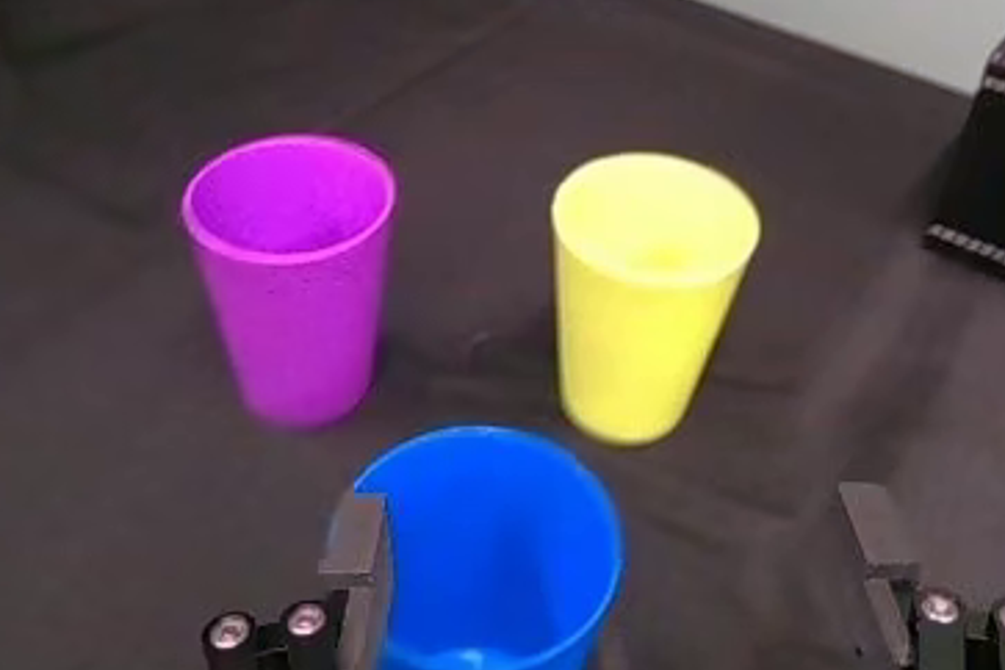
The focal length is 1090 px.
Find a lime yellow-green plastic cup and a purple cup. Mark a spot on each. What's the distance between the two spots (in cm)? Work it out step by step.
Lime yellow-green plastic cup: at (657, 231), depth ~ 37.2 cm
Purple cup: at (289, 214), depth ~ 37.2 cm
Offset across the image ~ 12.5 cm
Depth offset = 37.2 - 37.2 = 0.0 cm
Straight-line distance = sqrt(offset across the image**2 + depth offset**2) = sqrt(12.5**2 + 0.0**2) = 12.5 cm
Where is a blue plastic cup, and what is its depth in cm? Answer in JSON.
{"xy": [505, 527], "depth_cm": 28.2}
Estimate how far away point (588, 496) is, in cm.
25.6
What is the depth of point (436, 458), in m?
0.267
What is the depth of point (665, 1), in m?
0.649
